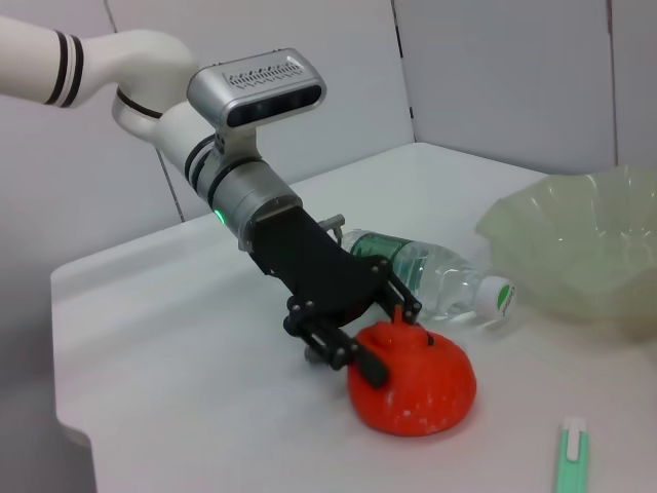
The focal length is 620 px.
Estimate the camera's range to the orange at <416, 385>. Tell me briefly.
Maybe 39.4cm.
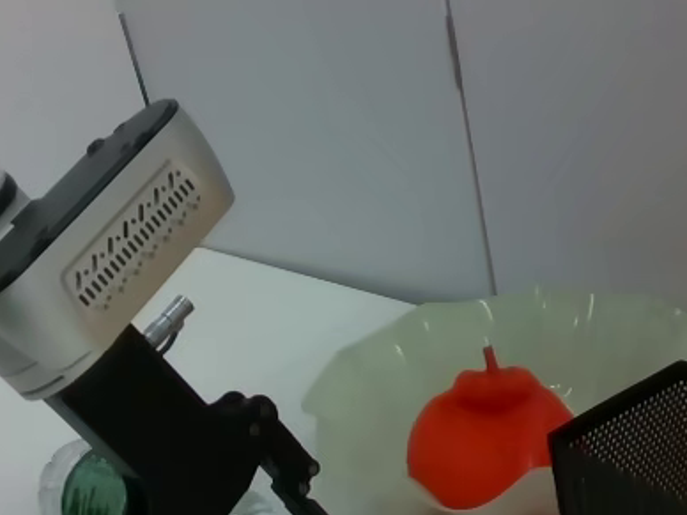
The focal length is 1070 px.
Estimate the camera's range to the fruit plate at <620, 342>. Tell me briefly.
Maybe 61.1cm.
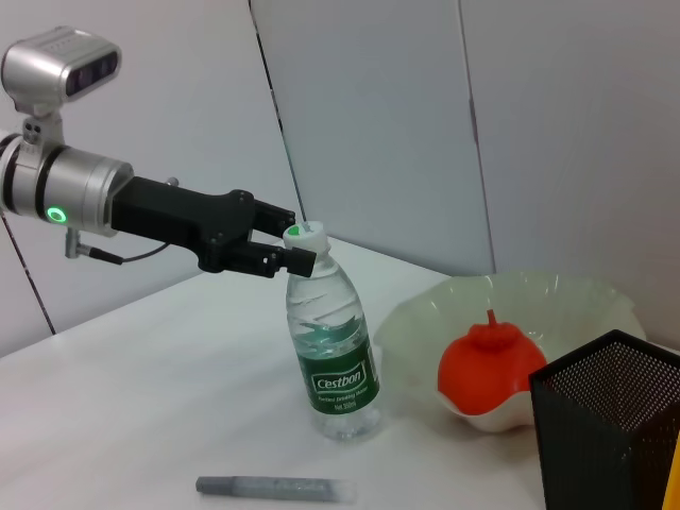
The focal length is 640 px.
Estimate the camera's range to the bottle at <332, 356>. Tell me briefly.
Maybe 48.2cm.
